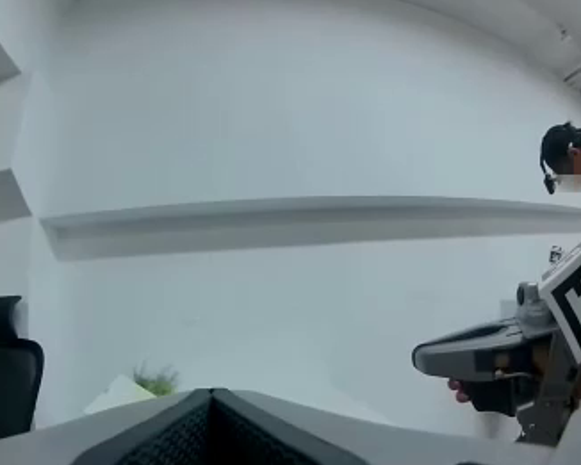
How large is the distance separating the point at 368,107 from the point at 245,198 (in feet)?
2.541

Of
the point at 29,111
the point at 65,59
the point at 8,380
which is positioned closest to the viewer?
the point at 8,380

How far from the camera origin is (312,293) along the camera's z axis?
111.9cm

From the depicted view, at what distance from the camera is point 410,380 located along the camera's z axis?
1134 mm

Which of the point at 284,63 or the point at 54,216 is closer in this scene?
the point at 54,216

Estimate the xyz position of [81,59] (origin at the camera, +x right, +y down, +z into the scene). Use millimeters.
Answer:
(-982, -930, 970)

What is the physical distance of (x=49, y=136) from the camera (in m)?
0.815

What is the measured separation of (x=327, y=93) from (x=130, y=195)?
0.984 m

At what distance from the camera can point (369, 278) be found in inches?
47.53

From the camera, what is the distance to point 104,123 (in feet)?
2.985

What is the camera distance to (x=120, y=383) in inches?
22.43

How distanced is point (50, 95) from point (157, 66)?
0.522 meters

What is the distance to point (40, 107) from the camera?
755mm

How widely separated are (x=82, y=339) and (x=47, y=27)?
5.258 ft

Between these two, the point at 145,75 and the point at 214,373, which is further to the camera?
the point at 145,75

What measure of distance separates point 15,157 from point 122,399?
905 mm

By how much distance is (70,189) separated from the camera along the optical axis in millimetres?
800

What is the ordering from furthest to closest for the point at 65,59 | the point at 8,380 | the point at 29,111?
the point at 65,59 → the point at 29,111 → the point at 8,380

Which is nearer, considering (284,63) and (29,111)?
(29,111)

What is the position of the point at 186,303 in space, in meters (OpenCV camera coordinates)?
(-0.396, 0.280, 0.965)

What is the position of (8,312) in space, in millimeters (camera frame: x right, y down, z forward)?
(-839, 241, 500)

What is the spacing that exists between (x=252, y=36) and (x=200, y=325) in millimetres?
1425

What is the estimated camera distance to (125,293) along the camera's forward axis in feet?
2.969
